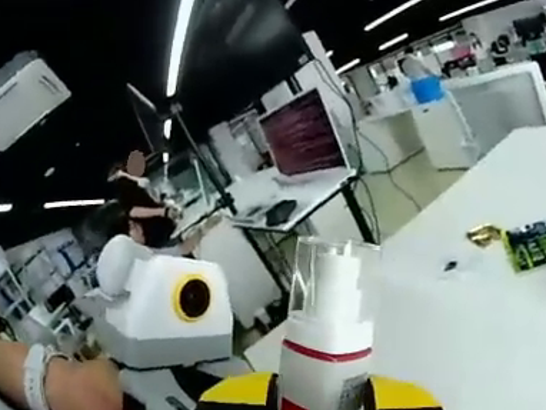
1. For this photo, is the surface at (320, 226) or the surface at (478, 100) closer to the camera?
surface at (478, 100)
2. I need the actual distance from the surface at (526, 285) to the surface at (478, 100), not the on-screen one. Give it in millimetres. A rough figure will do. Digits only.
970
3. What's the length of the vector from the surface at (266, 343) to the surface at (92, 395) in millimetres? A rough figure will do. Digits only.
396
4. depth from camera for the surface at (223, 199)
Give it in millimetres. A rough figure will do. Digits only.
1599
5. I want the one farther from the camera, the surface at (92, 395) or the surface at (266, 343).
surface at (266, 343)
